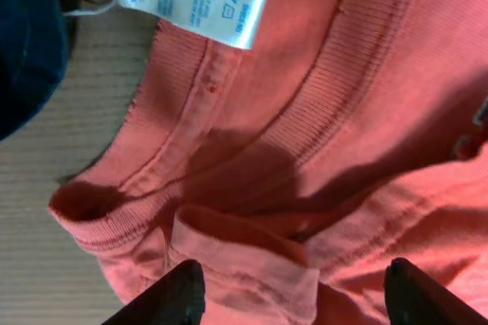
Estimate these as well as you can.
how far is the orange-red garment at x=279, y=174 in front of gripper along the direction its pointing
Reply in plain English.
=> Approximately 3.9 centimeters.
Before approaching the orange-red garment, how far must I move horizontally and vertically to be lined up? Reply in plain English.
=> 0.5 centimeters left and 1.1 centimeters up should do it.
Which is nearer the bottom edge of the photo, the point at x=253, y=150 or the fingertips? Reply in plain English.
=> The fingertips are closer to the bottom edge than the point at x=253, y=150.
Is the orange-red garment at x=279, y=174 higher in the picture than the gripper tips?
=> Yes.
